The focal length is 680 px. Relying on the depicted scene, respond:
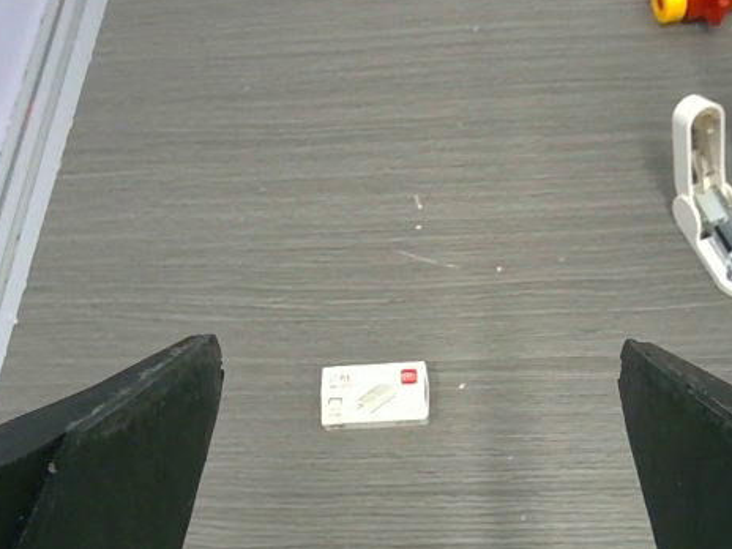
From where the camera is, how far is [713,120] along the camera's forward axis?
0.341m

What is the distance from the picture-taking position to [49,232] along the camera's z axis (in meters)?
0.453

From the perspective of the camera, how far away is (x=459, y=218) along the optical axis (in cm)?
40.9

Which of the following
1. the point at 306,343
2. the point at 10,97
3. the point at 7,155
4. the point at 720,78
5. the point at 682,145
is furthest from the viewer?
the point at 10,97

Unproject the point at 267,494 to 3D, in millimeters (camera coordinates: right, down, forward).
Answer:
(-50, 114, 359)

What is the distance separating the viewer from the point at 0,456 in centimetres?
8.5

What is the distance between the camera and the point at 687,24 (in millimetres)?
442

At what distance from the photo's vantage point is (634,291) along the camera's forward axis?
37.1cm

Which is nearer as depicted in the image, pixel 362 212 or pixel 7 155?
pixel 362 212

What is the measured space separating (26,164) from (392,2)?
0.283 metres

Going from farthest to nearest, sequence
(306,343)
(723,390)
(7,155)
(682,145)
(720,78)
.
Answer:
(7,155) → (720,78) → (306,343) → (682,145) → (723,390)

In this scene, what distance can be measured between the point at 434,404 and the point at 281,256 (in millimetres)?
130

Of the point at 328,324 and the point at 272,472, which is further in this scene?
the point at 328,324

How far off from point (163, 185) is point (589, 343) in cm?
28.5

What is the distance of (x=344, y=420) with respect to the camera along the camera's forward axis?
1.158ft

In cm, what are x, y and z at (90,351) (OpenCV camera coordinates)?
(-15.9, 4.4, 41.2)

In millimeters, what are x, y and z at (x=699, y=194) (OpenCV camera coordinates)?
(187, -45, 364)

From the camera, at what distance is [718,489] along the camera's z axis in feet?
0.310

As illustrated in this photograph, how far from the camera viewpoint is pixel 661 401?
0.386 ft

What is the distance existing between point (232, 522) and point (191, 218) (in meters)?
0.187

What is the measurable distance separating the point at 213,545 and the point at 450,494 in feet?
0.402

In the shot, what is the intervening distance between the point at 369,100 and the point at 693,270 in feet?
0.761
